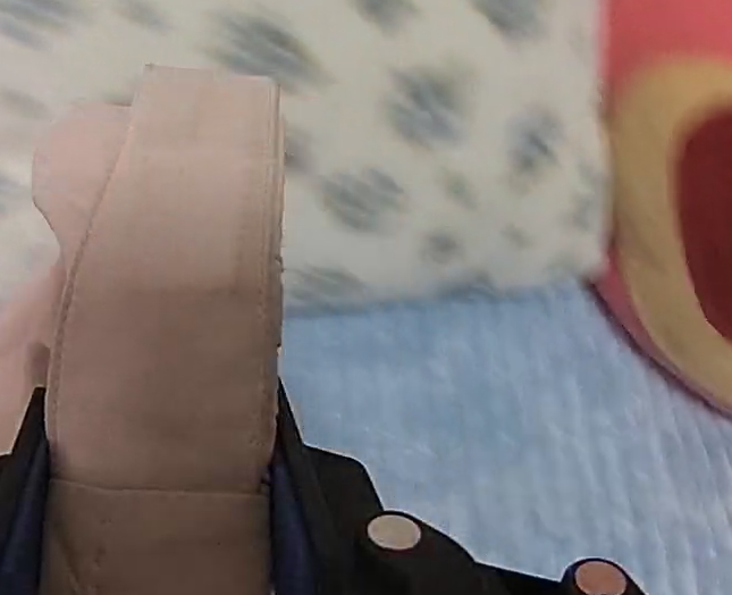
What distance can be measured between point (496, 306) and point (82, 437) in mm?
321

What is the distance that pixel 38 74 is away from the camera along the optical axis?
21.6cm

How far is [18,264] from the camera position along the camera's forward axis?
262 mm

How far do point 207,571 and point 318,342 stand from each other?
262 millimetres

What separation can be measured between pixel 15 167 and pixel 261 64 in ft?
0.329

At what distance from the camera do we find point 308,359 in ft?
1.167

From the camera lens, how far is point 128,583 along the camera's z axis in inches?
3.80

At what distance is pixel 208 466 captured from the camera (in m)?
0.099

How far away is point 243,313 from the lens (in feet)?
0.340

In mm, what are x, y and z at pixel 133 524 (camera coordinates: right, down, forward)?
(-32, 34, 96)

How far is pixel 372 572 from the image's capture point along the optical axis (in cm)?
7.9

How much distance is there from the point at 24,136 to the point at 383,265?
6.37 inches

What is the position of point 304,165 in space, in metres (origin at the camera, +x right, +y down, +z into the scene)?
(-0.023, -0.050, 0.265)

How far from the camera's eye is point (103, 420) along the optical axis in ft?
0.313

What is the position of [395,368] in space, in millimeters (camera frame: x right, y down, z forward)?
(16, 36, 365)

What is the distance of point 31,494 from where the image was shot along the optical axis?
0.275 feet
